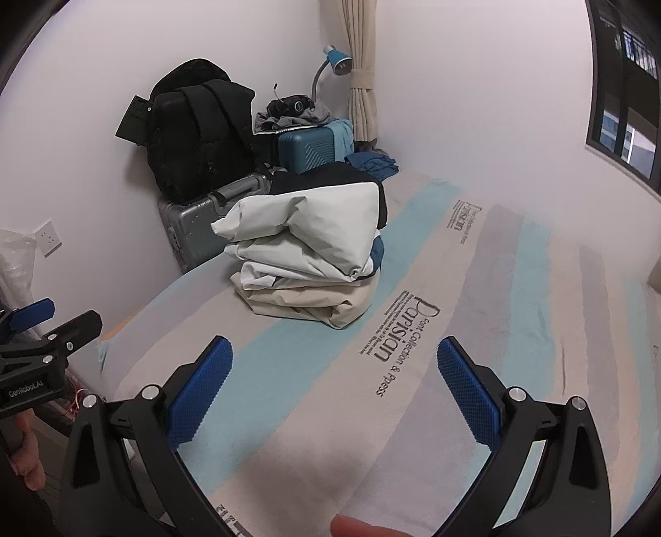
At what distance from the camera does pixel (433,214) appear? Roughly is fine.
85 centimetres
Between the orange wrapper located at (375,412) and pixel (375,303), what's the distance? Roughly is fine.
Orange wrapper not found
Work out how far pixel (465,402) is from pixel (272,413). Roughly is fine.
35 centimetres
